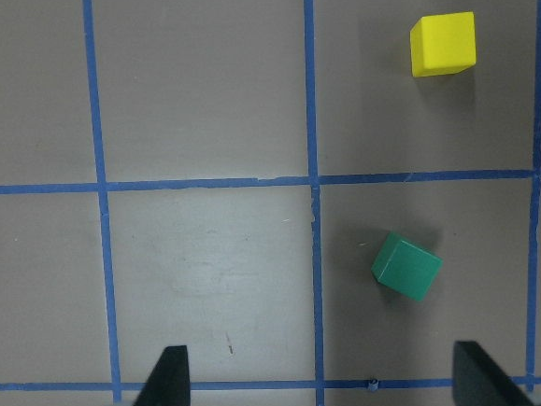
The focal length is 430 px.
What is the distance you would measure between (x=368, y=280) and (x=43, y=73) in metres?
0.427

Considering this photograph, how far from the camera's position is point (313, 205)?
48.0 cm

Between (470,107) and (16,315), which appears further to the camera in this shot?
(16,315)

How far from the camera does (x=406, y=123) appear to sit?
0.463 meters

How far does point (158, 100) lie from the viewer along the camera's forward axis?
0.477 metres

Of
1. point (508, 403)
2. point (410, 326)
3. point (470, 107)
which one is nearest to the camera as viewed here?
point (508, 403)

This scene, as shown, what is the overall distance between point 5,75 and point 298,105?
1.068ft

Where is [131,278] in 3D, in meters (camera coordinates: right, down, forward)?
(-0.159, 0.087, 0.503)

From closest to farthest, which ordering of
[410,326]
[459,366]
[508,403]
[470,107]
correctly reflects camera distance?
[508,403] < [459,366] < [470,107] < [410,326]

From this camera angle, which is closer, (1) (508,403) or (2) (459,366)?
(1) (508,403)

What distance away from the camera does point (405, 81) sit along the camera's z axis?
45.8 cm

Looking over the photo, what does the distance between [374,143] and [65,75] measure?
1.134 feet

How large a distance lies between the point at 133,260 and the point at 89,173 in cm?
11.0

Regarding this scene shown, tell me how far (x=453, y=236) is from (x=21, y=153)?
1.613ft

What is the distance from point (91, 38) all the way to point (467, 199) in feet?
1.464

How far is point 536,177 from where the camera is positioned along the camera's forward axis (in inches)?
18.16

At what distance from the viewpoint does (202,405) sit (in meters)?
0.516

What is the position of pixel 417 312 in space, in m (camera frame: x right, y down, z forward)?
(0.166, 0.124, 0.487)

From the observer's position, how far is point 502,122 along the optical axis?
1.499ft

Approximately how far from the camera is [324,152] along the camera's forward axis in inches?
18.60

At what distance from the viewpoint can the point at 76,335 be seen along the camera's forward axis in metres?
0.515

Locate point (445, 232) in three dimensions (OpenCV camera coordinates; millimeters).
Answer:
(193, 33, 474)
